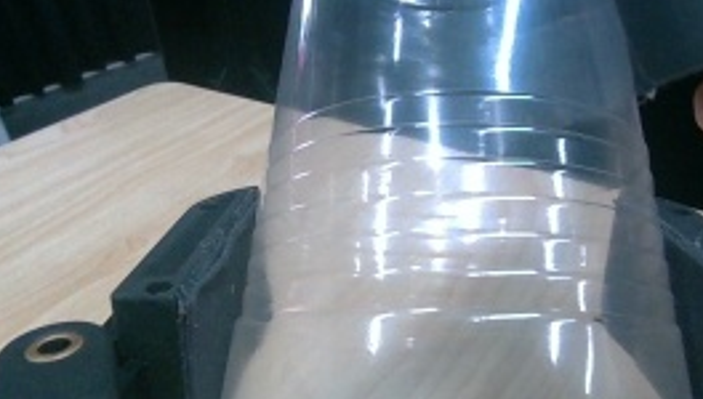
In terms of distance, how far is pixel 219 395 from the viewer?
0.268 feet

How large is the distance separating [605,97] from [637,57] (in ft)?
0.048

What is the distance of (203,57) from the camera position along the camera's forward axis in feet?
4.826

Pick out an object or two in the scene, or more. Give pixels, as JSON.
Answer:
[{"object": "clear plastic cup", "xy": [472, 227]}]

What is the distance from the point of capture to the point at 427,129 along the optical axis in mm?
72

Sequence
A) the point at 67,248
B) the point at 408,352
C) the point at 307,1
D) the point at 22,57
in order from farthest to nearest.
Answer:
the point at 22,57 → the point at 67,248 → the point at 307,1 → the point at 408,352

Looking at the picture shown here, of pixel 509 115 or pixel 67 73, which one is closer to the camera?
pixel 509 115

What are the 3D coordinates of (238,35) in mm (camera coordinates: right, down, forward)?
(-265, -387, 1394)

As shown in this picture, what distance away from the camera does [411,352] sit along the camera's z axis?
65mm

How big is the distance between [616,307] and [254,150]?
0.370m

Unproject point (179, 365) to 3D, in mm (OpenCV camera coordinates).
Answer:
(-22, 21, 74)

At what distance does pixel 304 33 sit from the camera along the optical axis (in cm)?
8.5

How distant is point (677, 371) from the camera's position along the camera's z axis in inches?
2.76

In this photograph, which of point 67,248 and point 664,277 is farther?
point 67,248

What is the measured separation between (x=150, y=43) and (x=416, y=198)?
257.1 centimetres

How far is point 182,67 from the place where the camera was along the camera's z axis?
1511 mm

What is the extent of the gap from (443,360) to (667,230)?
0.046 metres

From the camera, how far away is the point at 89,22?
218.7 cm
